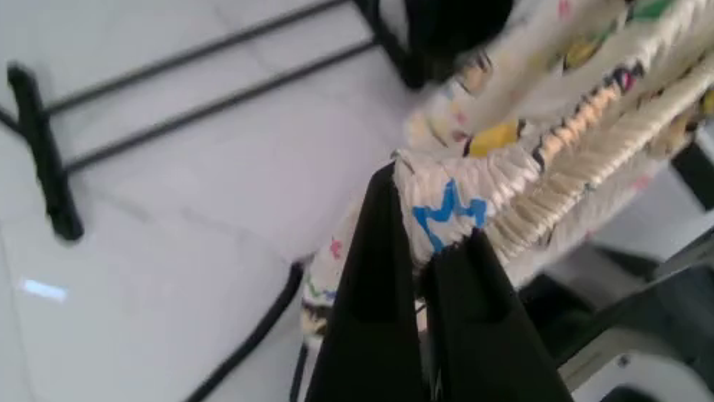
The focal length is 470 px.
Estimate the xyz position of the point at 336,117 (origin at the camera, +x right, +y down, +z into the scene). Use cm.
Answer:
(-4.0, -17.2, 95.4)

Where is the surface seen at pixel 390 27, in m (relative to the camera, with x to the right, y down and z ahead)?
(0.072, -0.377, 1.007)

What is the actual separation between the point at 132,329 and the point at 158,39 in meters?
0.605

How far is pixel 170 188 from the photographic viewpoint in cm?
88.5

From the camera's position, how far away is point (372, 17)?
1.009m

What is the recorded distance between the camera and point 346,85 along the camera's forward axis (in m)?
0.982

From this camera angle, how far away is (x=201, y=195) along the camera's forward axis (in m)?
0.881

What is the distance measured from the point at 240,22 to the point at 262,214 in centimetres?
45.7

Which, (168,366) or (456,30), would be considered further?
(168,366)

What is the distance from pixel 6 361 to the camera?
0.766 meters

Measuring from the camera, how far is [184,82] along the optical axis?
97.0cm

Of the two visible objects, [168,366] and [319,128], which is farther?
[319,128]

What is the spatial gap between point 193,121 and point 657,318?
842 millimetres

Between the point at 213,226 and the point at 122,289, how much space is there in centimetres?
18.2

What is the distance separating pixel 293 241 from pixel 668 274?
24.24 inches

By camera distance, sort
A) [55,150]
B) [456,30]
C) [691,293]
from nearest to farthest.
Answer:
[691,293], [456,30], [55,150]

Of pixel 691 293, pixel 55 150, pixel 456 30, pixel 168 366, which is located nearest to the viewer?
pixel 691 293

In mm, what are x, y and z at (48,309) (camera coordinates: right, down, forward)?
(-518, 182, 799)

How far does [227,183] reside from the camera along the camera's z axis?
893 mm

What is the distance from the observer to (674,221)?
2.927 feet

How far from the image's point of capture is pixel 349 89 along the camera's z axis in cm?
97.8

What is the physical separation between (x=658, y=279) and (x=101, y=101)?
0.987 metres

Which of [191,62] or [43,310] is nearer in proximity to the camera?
[43,310]
